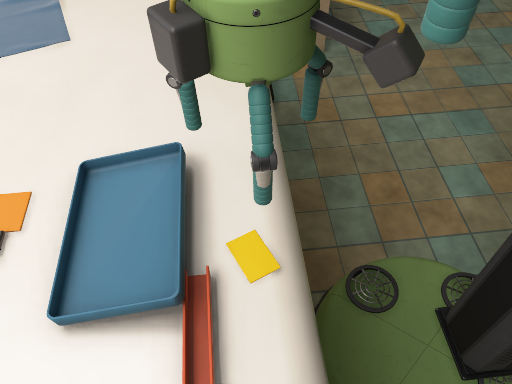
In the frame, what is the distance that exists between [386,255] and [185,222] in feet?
3.59

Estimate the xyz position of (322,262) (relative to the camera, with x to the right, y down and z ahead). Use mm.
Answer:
(225, 239, 1452)

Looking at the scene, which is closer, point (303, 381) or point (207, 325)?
point (303, 381)

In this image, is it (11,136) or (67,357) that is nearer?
(67,357)

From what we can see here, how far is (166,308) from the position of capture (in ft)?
1.50

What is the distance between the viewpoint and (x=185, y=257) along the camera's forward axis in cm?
49.6

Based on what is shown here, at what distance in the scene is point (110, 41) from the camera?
786 mm

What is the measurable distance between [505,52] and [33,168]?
2370 mm

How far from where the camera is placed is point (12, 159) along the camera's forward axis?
0.60 m

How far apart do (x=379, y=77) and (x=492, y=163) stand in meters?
1.72

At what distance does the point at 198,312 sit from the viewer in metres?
0.45

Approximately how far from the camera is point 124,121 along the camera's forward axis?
647 mm

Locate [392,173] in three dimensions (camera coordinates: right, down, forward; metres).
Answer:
(0.541, -0.073, 1.699)

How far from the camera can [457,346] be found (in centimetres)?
100.7

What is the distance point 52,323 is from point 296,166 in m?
1.36

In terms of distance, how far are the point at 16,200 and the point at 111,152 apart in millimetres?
135

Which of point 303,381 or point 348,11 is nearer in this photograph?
point 303,381

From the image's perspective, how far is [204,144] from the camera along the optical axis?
61.3 centimetres

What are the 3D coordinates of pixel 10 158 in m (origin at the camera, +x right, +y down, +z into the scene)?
(-0.345, -0.047, 0.602)

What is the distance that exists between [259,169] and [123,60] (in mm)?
570

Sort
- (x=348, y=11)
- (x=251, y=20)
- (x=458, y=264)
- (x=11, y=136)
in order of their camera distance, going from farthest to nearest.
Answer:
1. (x=348, y=11)
2. (x=458, y=264)
3. (x=11, y=136)
4. (x=251, y=20)

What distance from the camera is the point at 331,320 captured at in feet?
3.54

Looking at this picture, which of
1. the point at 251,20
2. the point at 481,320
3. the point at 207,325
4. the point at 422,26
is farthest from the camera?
the point at 481,320
